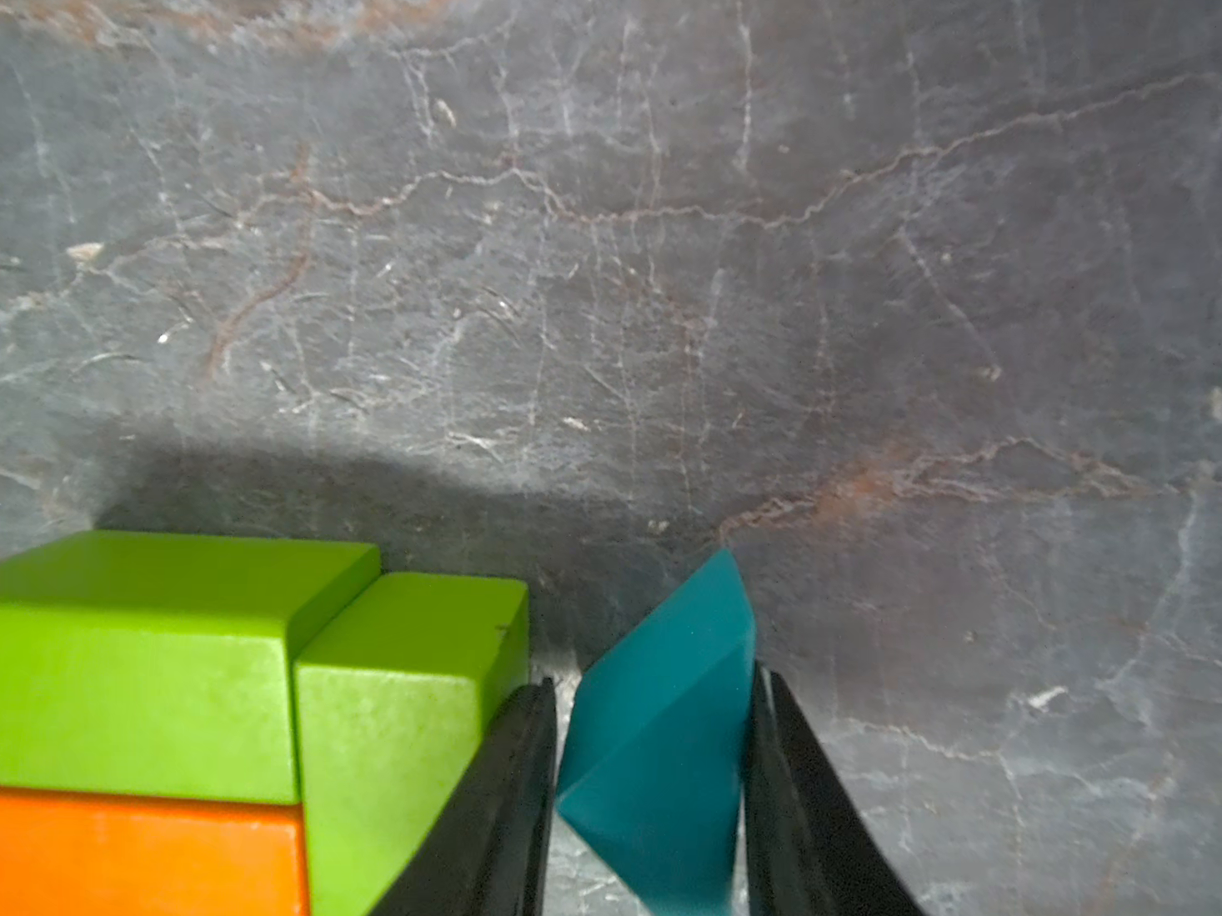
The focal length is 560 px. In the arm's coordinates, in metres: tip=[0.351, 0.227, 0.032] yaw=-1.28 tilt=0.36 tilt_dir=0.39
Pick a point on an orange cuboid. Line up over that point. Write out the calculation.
Orange cuboid: pixel (121, 860)
Spot straight below the gripper: (662, 739)
Offset right in the image ≈ -0.090 m
Offset up in the image ≈ -0.018 m
Image right, in the arm's axes = (cos(yaw), sin(yaw)) = (cos(-1.28), sin(-1.28)) = (0.287, -0.958)
Image up, in the arm's axes = (-sin(yaw), cos(yaw)) = (0.958, 0.287)
Move = offset right × image right + offset up × image up = -0.090 × (0.287, -0.958) + (-0.018) × (0.958, 0.287) = (-0.043, 0.081) m
New position = tip + move = (0.351, 0.227) + (-0.043, 0.081) = (0.308, 0.308) m
Distance to move = √((-0.043)² + 0.081²) = 0.092 m
Lined up before the move (within 0.02 m)? 0.092 ≥ 0.02, so no
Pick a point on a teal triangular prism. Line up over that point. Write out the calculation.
Teal triangular prism: pixel (658, 760)
Spot straight below the gripper: (662, 739)
Offset right in the image ≈ -0.001 m
Offset up in the image ≈ 0.002 m
Image right, in the arm's axes = (cos(yaw), sin(yaw)) = (cos(-1.28), sin(-1.28)) = (0.287, -0.958)
Image up, in the arm's axes = (-sin(yaw), cos(yaw)) = (0.958, 0.287)
Move = offset right × image right + offset up × image up = -0.001 × (0.287, -0.958) + 0.002 × (0.958, 0.287) = (0.002, 0.002) m
New position = tip + move = (0.351, 0.227) + (0.002, 0.002) = (0.353, 0.229) m
Distance to move = √(0.002² + 0.002²) = 0.003 m
Lined up before the move (within 0.02 m)? 0.003 < 0.02, so yes
